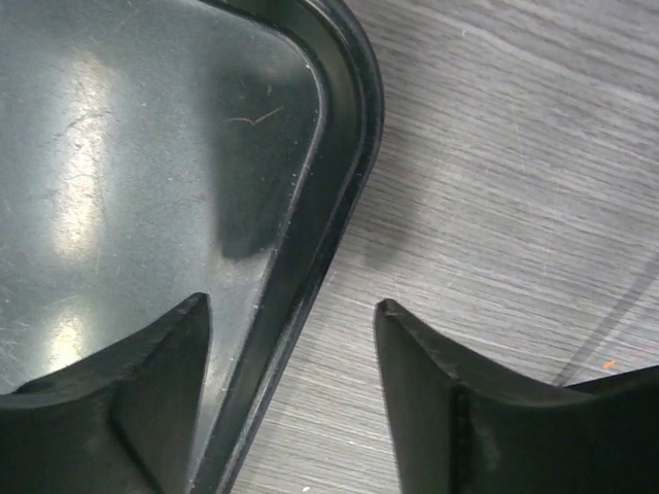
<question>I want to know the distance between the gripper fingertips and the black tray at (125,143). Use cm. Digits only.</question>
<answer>7.8</answer>
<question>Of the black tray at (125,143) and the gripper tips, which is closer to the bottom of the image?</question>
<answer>the gripper tips</answer>
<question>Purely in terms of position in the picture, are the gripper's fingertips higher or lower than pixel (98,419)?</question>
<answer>higher</answer>
